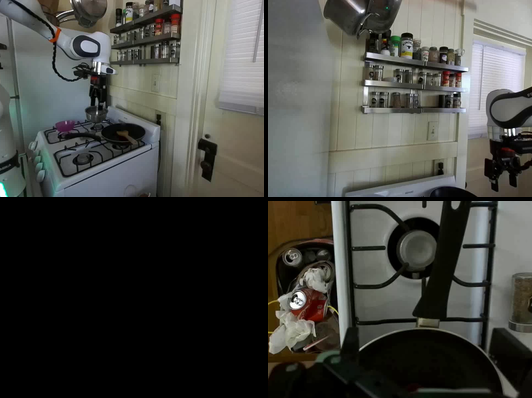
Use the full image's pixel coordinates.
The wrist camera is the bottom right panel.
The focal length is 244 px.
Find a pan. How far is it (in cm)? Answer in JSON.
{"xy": [429, 355], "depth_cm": 38.6}
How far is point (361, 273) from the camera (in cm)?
40.2
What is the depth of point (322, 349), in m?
0.73
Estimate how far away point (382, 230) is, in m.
0.39
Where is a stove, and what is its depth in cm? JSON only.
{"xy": [527, 238], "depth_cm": 38.4}
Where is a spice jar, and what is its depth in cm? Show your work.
Location: (527, 300)
Opposite edges: (524, 332), (528, 272)
Size in pixels = sqrt((528 - 524)**2 + (332 - 272)**2) = 60 px
Real size ~ 9.4 cm
Distance = focal length * real size / size in pixels = 244 * 9.4 / 60 = 38.2 cm
